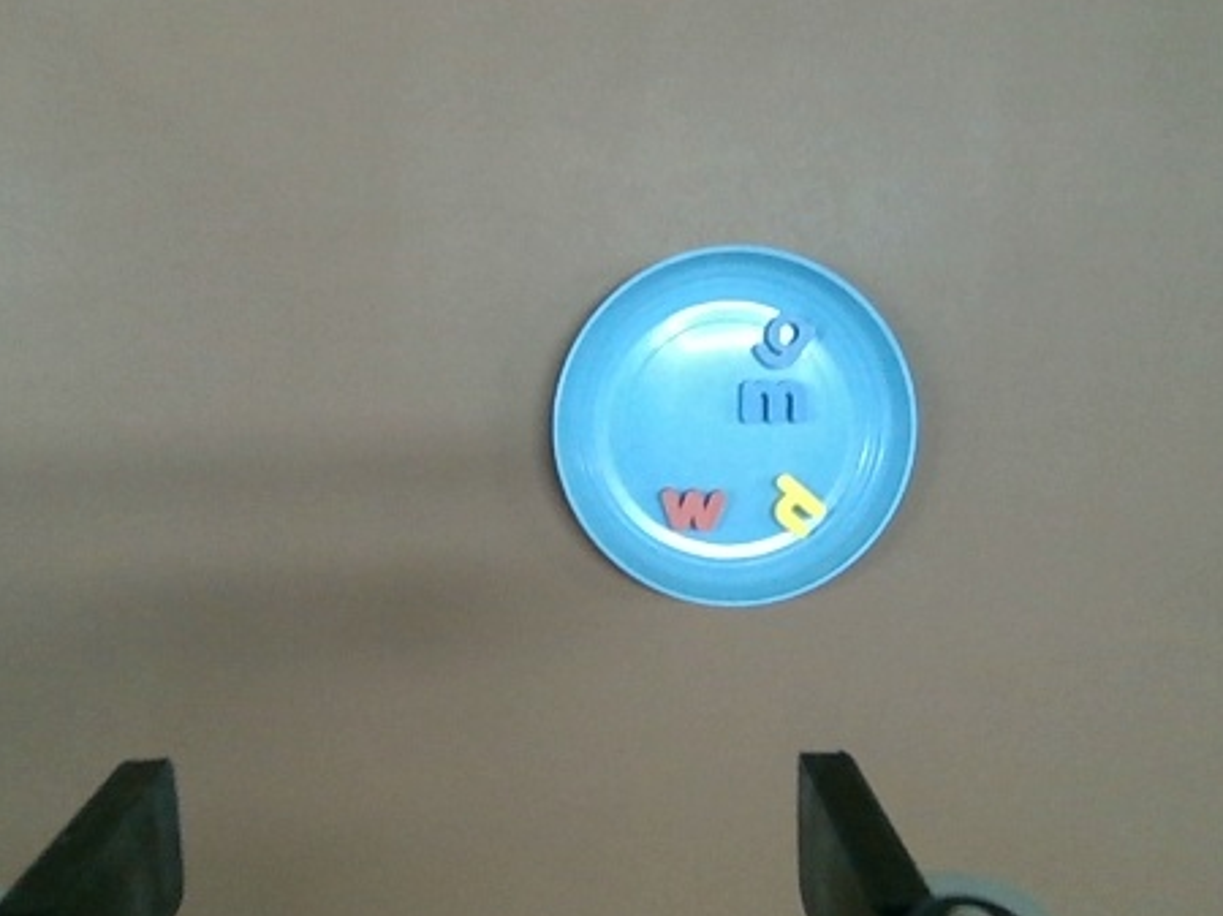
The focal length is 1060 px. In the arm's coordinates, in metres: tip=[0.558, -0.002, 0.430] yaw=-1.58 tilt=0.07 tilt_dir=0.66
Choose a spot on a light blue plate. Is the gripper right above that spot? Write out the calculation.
Light blue plate: at (634, 384)
Where the gripper would land: (565, 450)
Gap right in the picture ≈ 0.039 m
Gap up in the picture ≈ 0.034 m
Picture right, in the arm's axes = (cos(yaw), sin(yaw)) = (cos(-1.58), sin(-1.58)) = (-0.009, -1.000)
Picture up, in the arm's axes = (-sin(yaw), cos(yaw)) = (1.000, -0.009)
Move = gap right * picture right + gap up * picture up = 0.039 * (-0.009, -1.000) + 0.034 * (1.000, -0.009) = (0.034, -0.039) m
Goal = tip + move = (0.558, -0.002) + (0.034, -0.039) = (0.592, -0.041) m
Distance to move = sqrt(0.034^2 + (-0.039)^2) = 0.052 m
Lined up (within 0.02 m)? 0.052 >= 0.02, so no
